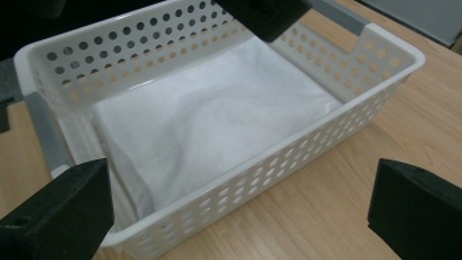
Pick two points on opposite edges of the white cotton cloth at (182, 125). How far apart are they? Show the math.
Real span ≈ 22.8 cm
Edges: (112, 165), (292, 65)
Span in pixels = √((292 - 112)² + (165 - 65)²) = 206 px
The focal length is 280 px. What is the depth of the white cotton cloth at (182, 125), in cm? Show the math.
Depth = focal length · real span / span in pixels = 280 · 22.8 / 206 = 31.0 cm
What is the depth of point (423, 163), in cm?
27.1
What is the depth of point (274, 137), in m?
0.27
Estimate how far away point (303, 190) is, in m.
0.26
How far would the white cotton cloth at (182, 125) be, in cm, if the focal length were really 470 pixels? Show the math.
Depth = focal length · real span / span in pixels = 470 · 22.8 / 206 = 52.0 cm
